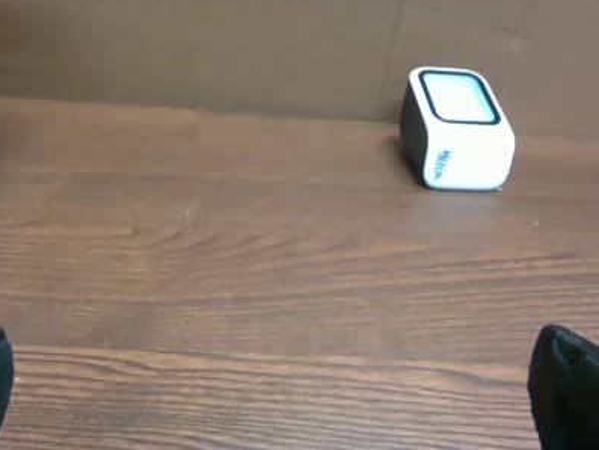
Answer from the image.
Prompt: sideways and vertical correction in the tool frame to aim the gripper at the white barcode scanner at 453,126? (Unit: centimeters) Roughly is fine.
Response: Right by 18 cm, down by 9 cm.

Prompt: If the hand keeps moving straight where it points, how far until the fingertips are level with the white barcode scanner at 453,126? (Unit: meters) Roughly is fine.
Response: 0.38 m.

